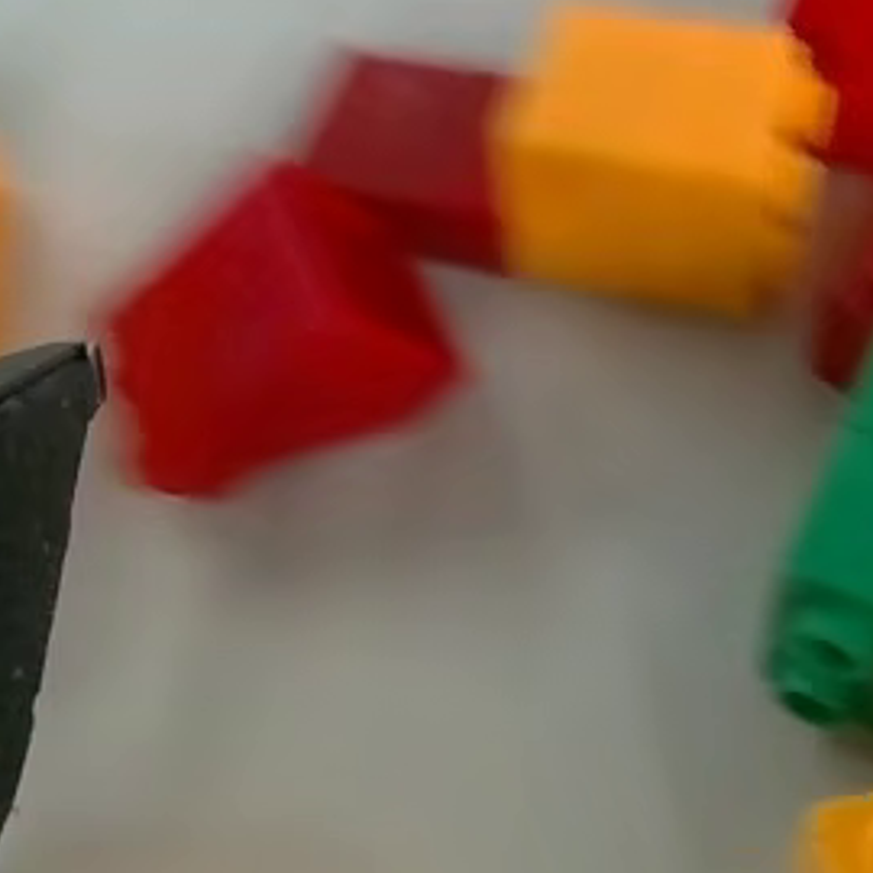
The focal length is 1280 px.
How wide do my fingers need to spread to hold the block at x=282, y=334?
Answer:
Approx. 0.043 m
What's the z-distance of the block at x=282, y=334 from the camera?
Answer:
Approx. 0.154 m
